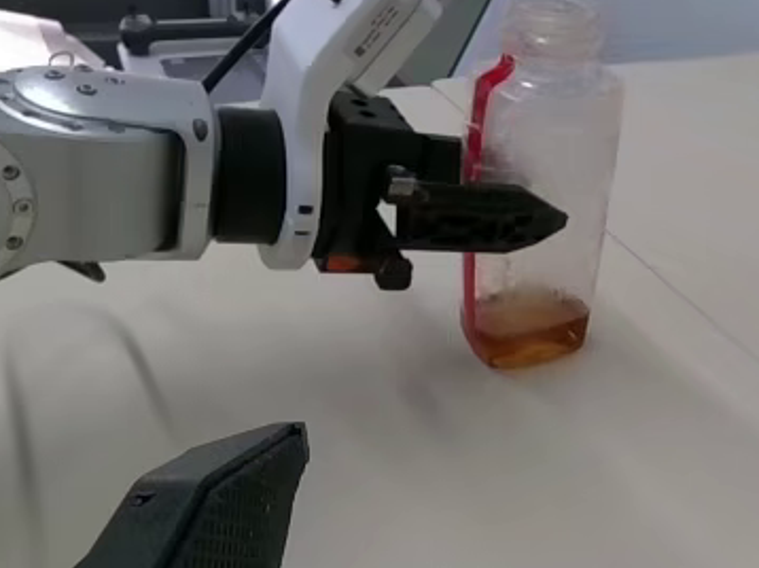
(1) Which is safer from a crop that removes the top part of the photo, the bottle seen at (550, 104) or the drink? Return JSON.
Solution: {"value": "the drink"}
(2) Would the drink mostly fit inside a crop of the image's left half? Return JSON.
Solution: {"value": "no"}
